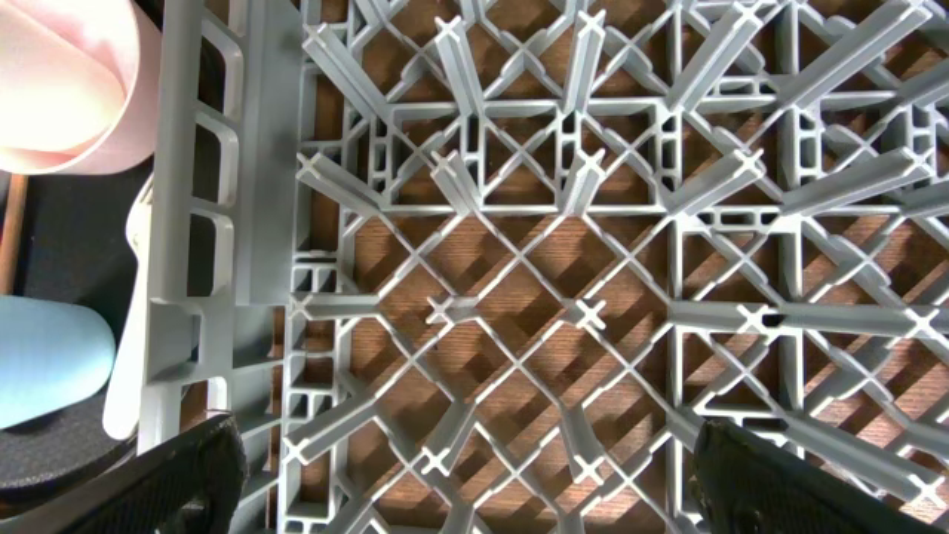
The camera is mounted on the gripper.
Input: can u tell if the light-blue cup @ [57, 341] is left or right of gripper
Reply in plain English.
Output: For the light-blue cup @ [57, 341], it's left.
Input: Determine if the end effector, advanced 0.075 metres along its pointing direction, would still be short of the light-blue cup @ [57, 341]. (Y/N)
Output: Y.
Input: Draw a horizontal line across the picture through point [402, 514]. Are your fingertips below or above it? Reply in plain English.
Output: The fingertips appear above point [402, 514] in the picture.
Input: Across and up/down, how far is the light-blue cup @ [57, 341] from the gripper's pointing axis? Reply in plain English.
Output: Move the gripper 0.219 metres to the left and 0.070 metres down.
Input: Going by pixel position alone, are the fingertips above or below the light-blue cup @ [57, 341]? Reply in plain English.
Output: In the photo, the fingertips are below the light-blue cup @ [57, 341].
